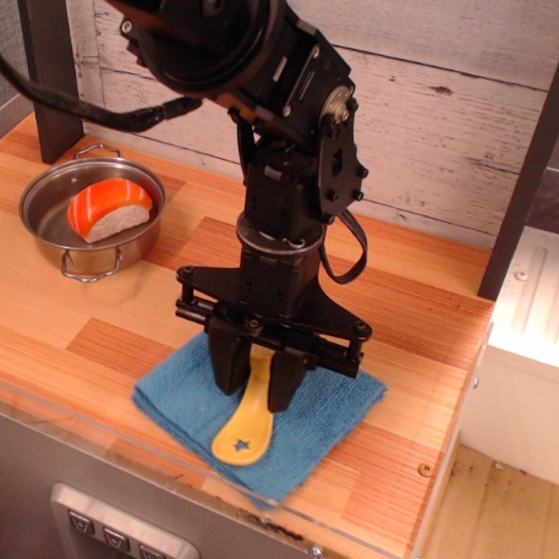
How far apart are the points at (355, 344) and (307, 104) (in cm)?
13.3
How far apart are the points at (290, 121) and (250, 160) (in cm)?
5.0
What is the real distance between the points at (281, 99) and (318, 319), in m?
0.13
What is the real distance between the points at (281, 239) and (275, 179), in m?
0.03
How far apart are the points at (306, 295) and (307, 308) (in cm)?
1.0
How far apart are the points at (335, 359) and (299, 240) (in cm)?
7.1
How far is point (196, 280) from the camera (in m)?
0.38
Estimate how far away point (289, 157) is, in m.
0.32
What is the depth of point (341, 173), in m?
0.32
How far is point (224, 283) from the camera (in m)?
0.38
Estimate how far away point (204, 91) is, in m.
0.24
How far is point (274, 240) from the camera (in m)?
0.33
